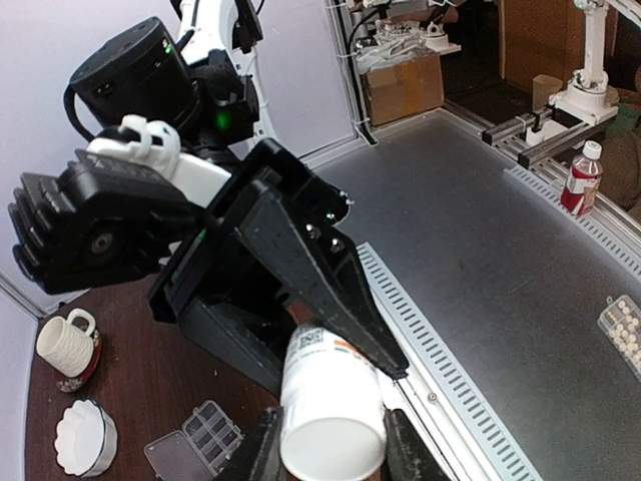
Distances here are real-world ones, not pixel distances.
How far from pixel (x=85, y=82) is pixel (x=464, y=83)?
about 3.043 m
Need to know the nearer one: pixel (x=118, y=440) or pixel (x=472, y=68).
pixel (x=118, y=440)
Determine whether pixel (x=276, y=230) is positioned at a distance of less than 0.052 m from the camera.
no
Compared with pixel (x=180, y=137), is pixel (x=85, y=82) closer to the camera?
yes
